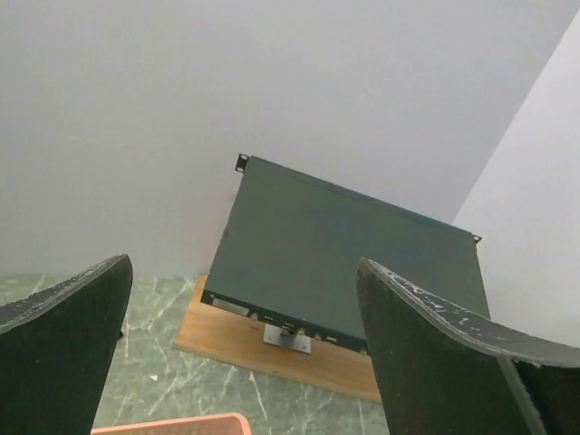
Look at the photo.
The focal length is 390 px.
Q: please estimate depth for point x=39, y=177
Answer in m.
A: 0.67
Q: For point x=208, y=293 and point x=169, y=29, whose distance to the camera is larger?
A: point x=169, y=29
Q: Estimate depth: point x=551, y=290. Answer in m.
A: 0.87
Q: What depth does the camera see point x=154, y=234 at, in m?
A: 0.81
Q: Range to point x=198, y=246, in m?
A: 0.87
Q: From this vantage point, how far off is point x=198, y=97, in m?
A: 0.69
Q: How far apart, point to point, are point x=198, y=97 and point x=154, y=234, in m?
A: 0.31
